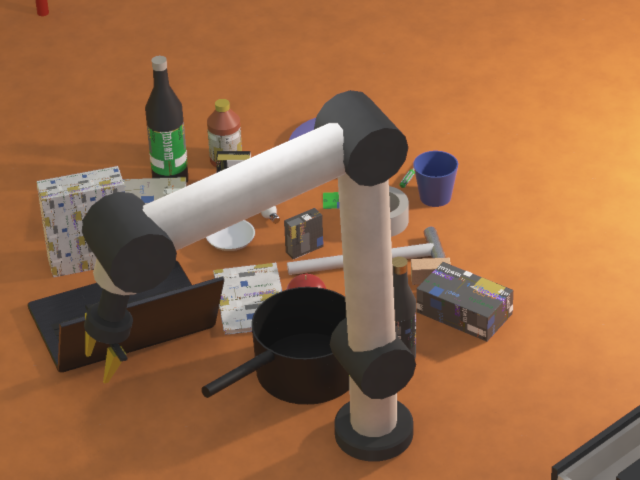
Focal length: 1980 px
Depth estimate for the bowl at pixel x=233, y=237, please. Reply in plain English. -> Estimated at 3.98m.
How far back from the lens is the surface at x=379, y=262? Reply in plain English. -> Maybe 3.23m.
Say the depth of the surface at x=235, y=393. Reply in plain English. -> It's about 3.63m away.
The box at pixel x=69, y=213 is how far from the camera? Reply in plain English. -> That's 3.82m.
Taking depth into account, what's the distance between the surface at x=489, y=229 and the book at pixel x=245, y=294? Reply in plain English. -> roughly 0.52m
Kindly provide the distance between the bottle at pixel x=165, y=126 and the box at pixel x=69, y=213. Reply in plain English. -> I'd say 0.31m.
For this image, determine the depth of the bottle at pixel x=165, y=126. Reply in plain English. -> 4.01m.
